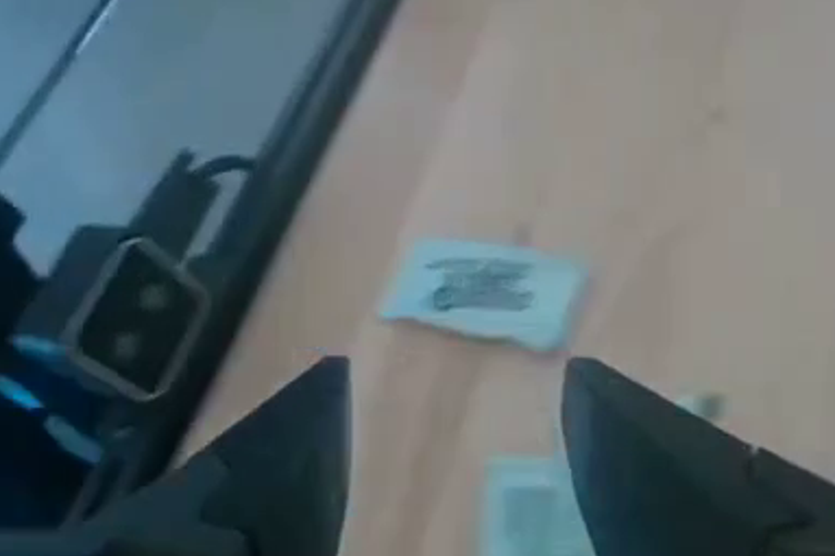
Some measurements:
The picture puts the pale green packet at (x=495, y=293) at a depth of 9.0 inches.
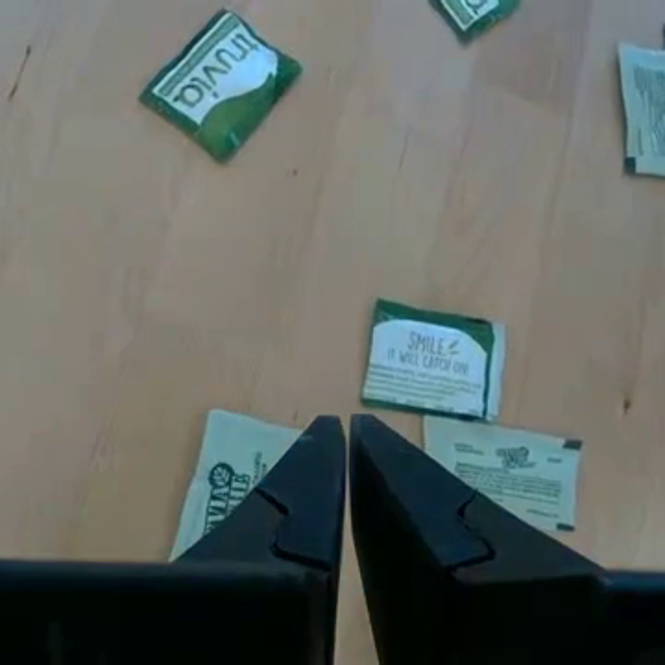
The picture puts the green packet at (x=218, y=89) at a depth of 8.7 inches.
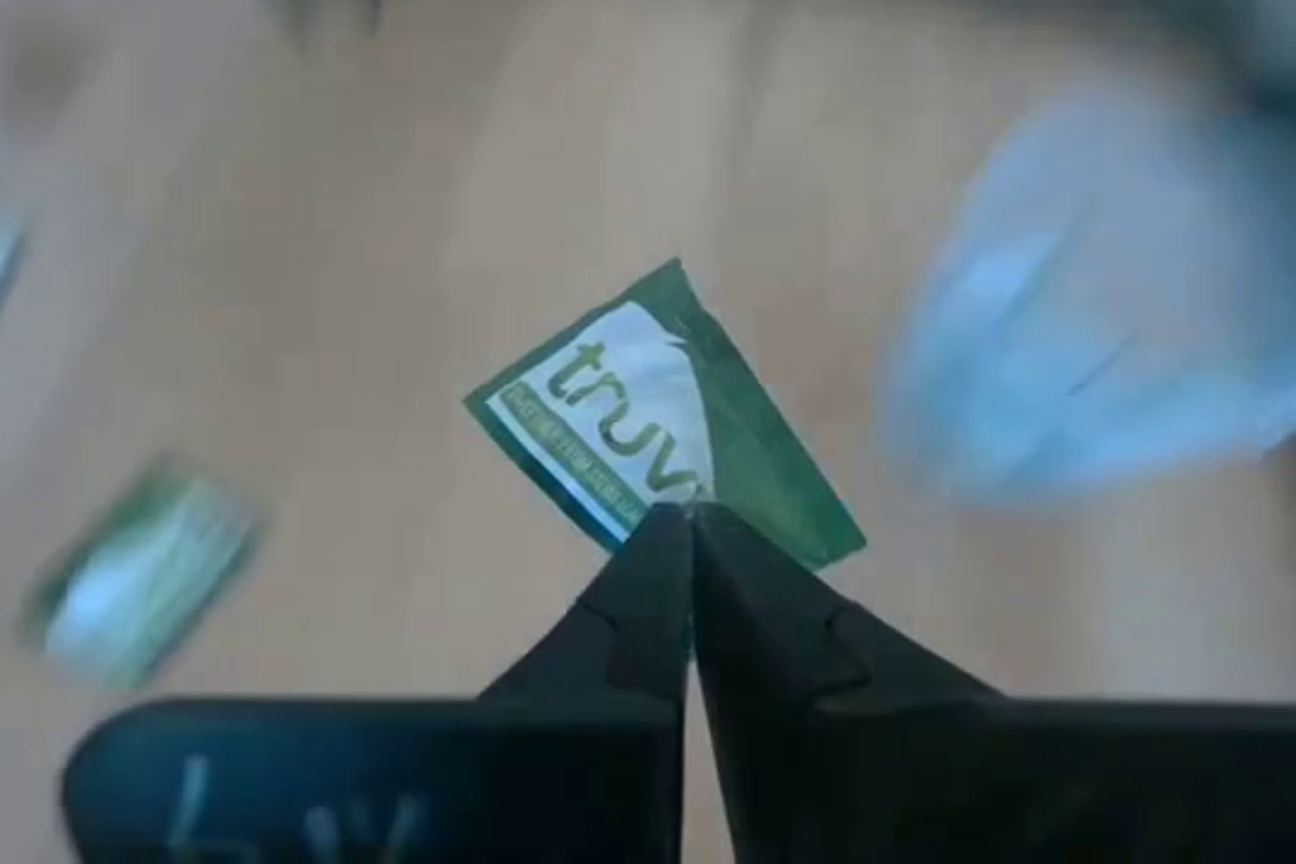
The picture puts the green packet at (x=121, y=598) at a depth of 8.2 inches.
